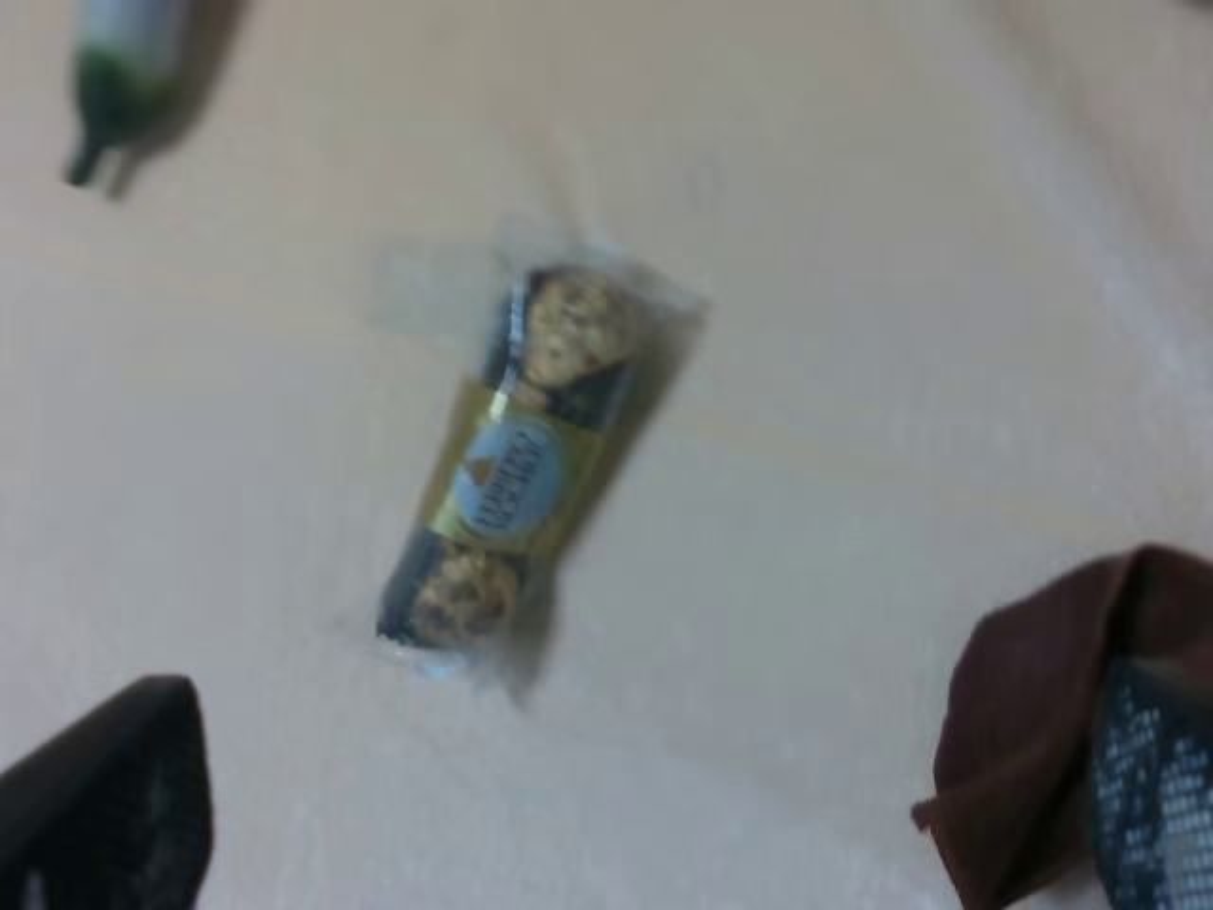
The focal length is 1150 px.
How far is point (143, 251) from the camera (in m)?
0.375
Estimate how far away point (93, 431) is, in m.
0.381
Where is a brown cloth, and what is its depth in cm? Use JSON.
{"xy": [1005, 816], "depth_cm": 27.9}
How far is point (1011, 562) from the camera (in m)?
0.321
